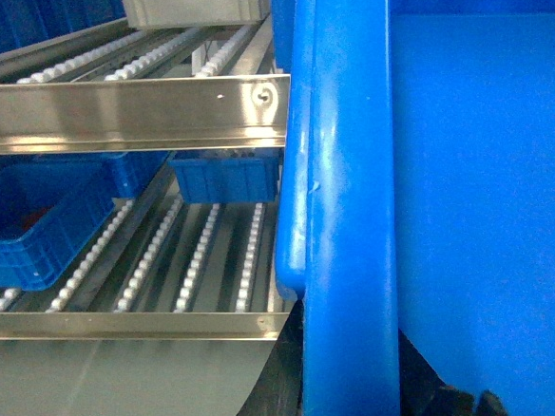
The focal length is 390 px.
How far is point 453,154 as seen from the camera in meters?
0.231

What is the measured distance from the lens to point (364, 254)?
2.57 inches

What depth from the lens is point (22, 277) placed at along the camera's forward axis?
0.921m

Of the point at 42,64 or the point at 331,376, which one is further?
the point at 42,64

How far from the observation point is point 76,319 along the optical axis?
2.993 ft

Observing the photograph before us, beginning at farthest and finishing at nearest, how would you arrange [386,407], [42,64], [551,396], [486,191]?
1. [42,64]
2. [486,191]
3. [551,396]
4. [386,407]

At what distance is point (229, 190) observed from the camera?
1257 mm

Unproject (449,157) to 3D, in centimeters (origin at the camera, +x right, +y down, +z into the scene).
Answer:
(10.6, -3.1, 23.1)

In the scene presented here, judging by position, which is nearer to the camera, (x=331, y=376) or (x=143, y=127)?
(x=331, y=376)

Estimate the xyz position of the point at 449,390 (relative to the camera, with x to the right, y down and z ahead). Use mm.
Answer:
(29, 31, 62)

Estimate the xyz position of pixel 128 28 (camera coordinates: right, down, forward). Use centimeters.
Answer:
(-50.1, -61.0, 133.4)

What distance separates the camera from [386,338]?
63 millimetres

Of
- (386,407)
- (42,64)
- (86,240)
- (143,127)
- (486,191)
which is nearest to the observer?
(386,407)

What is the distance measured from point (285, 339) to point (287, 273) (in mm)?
13

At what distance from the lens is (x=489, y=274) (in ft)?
0.675

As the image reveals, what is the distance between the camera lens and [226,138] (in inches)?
21.66

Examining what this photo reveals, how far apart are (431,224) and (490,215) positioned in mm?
36

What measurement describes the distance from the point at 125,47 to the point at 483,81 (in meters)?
1.144

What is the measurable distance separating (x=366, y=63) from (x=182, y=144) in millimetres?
506

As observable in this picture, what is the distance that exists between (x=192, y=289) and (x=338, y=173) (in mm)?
967

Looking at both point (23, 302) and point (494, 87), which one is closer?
point (494, 87)

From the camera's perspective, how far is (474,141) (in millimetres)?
233

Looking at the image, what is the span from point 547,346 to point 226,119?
1.482 feet
